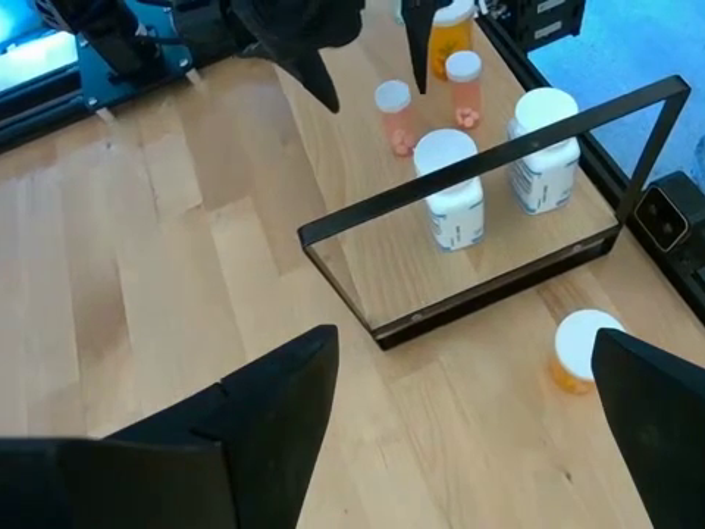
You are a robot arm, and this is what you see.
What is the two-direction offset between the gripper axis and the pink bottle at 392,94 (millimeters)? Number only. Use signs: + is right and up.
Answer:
[-34, 57]
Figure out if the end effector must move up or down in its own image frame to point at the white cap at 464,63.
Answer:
up
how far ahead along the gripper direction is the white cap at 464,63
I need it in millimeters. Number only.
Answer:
290
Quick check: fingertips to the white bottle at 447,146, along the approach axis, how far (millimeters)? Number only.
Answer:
208
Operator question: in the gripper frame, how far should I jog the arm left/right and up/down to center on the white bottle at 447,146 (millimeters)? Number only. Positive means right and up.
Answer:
[3, 26]
